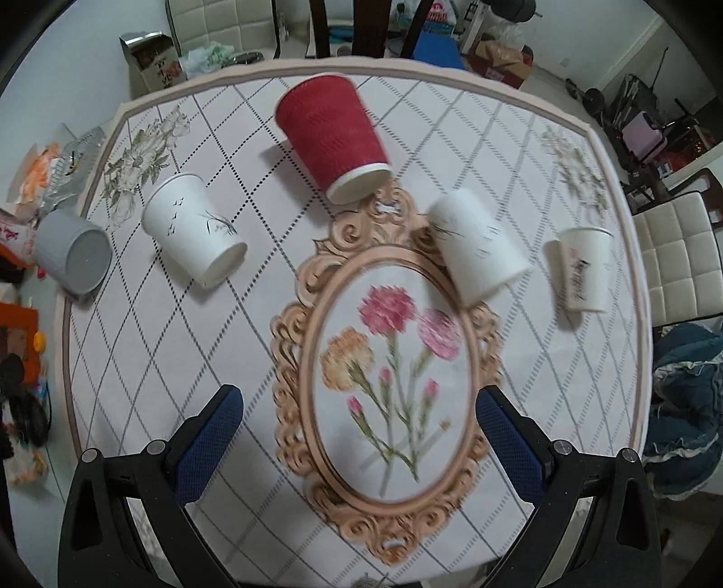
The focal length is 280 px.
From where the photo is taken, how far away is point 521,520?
0.734 feet

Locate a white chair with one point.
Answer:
(673, 263)

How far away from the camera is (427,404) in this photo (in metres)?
0.237

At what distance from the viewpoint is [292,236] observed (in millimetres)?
249

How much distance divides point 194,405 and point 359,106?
0.315 meters

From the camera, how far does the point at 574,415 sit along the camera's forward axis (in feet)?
0.812

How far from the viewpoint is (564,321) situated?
26.2cm

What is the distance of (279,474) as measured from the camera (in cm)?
21.8

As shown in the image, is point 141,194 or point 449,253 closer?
point 449,253

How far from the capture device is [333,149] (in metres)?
0.199

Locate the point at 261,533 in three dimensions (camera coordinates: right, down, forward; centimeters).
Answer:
(-10.1, 23.5, 20.4)

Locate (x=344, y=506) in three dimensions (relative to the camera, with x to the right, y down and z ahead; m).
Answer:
(-0.014, 0.190, 0.217)

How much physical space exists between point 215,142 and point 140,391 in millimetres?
294

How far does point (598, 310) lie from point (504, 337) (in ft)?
0.392

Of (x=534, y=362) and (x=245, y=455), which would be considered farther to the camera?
(x=534, y=362)

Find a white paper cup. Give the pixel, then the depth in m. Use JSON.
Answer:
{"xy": [194, 231], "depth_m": 0.185}

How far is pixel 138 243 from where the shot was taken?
0.772 ft

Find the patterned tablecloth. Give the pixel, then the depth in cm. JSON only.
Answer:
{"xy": [253, 371], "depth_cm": 23.0}

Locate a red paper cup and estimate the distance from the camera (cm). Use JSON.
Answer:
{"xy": [334, 136], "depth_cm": 19.6}

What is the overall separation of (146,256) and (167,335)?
94 millimetres
